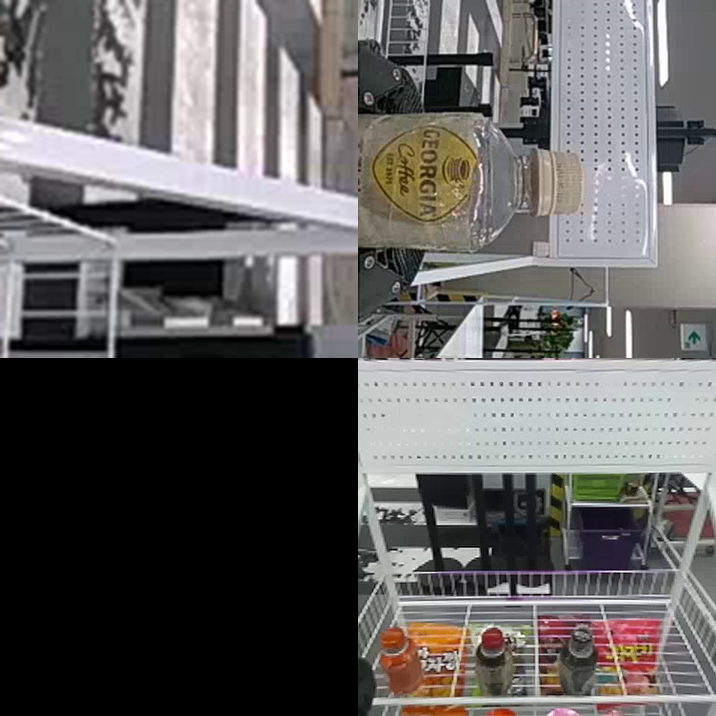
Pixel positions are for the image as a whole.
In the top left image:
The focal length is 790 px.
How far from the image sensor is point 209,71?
13.023 ft

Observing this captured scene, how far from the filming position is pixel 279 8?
5482 millimetres

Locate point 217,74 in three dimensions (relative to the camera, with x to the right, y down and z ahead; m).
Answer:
(0.207, -0.529, 4.094)

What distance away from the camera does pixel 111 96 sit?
2.899 meters

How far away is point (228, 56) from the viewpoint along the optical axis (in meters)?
4.300

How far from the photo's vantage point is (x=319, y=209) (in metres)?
0.364

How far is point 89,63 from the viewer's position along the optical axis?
9.015 feet

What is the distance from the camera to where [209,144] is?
3904mm

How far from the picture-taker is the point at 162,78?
336.7 centimetres

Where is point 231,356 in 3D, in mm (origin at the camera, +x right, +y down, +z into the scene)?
(116, 379, 1669)

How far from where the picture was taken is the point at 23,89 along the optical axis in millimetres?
2340
